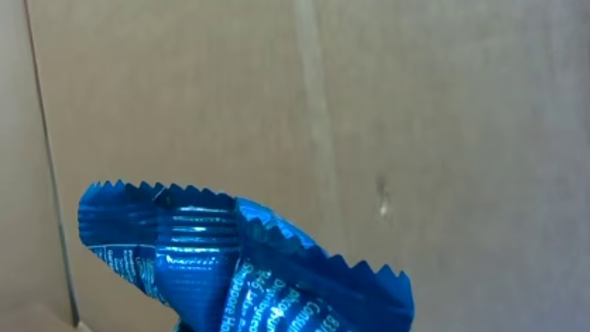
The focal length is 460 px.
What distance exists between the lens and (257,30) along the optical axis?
301 mm

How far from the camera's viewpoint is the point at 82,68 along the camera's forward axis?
552 millimetres

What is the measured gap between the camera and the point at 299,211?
300 mm

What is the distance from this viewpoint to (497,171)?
207mm

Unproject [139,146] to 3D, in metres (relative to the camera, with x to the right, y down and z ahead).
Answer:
(-0.160, -0.020, 0.456)

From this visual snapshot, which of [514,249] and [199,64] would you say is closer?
[514,249]

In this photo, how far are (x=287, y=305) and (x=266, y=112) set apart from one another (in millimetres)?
242

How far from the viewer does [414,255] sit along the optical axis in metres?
0.245

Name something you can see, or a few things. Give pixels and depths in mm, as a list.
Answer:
- crinkled blue wrapper (239, 279): 77 mm
- cardboard wall (446, 102): 217 mm

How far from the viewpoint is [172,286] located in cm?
7.9

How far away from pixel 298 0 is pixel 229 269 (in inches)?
8.87

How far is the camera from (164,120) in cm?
41.1

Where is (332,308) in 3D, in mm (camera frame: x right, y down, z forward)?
(6, 23, 75)

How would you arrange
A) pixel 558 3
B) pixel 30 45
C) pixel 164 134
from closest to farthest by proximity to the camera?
pixel 558 3 → pixel 164 134 → pixel 30 45

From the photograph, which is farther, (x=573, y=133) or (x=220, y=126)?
(x=220, y=126)

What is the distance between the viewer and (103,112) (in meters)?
0.517

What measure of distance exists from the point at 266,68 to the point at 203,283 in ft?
0.785

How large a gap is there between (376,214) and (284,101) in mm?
93
